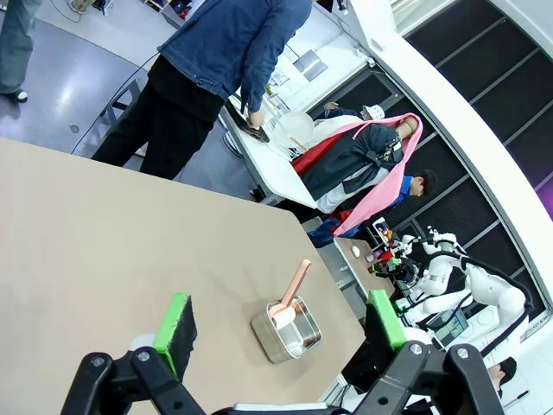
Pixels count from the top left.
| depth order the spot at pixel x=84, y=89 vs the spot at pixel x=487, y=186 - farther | spot at pixel x=487, y=186 |
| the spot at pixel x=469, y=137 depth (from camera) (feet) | 11.7 |
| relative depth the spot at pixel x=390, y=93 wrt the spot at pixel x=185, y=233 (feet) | 12.4 |
